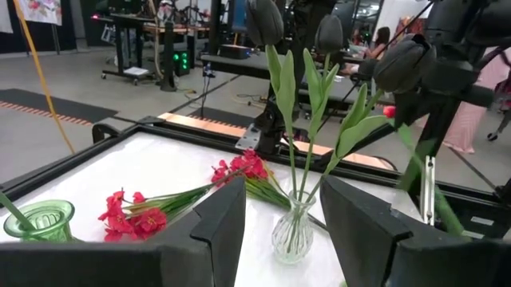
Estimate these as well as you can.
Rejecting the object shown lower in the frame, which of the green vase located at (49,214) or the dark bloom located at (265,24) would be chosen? The dark bloom.
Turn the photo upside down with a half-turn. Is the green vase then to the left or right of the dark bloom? Right.
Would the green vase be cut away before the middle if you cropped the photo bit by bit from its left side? Yes.
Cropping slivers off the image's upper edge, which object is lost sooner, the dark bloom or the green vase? The dark bloom.
